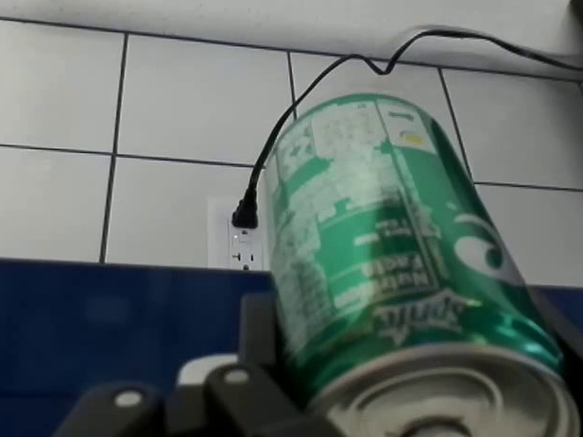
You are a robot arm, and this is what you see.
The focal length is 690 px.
- Of the spot at (405, 433) and the spot at (199, 67), which is a longer way from the camera?
- That's the spot at (199, 67).
- Compute the depth of the spot at (89, 277) in camera coordinates.
- Roughly 0.240m from the viewpoint.
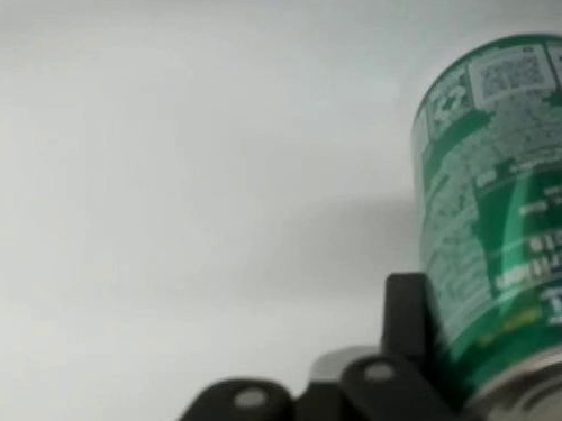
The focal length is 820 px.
- Of the spot at (284, 49) and the spot at (51, 273), which is a longer way from the camera?
- That's the spot at (51, 273).
- Compute the depth of the spot at (413, 234) in camera coordinates.
- Roughly 0.235m from the viewpoint.
